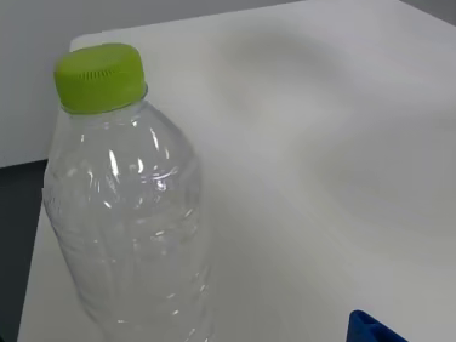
Question: To back away from the bottle @ (124,200), should the gripper move toward the left or right side of the image?
Answer: right

Question: When the bottle @ (124,200) is dragged toward the photo's centre, which side of it leads, right or left?
Answer: right

